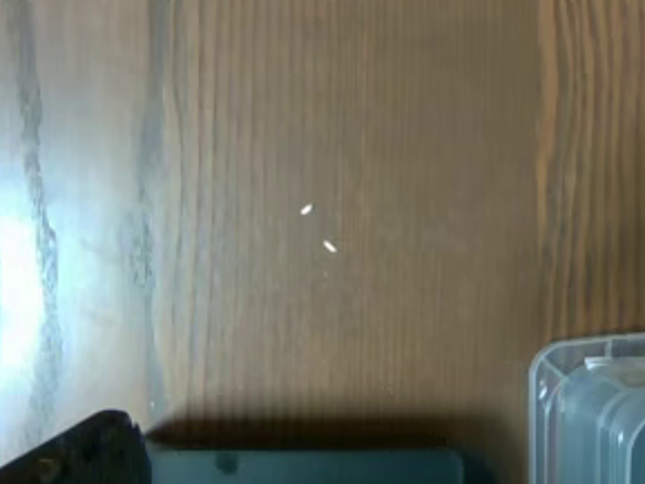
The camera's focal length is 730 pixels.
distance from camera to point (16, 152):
363 millimetres
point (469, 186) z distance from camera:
371 millimetres
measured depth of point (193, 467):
369 millimetres
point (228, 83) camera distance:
365 millimetres
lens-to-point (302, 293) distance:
370 millimetres
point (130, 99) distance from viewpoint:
364 millimetres
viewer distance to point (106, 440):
94 millimetres
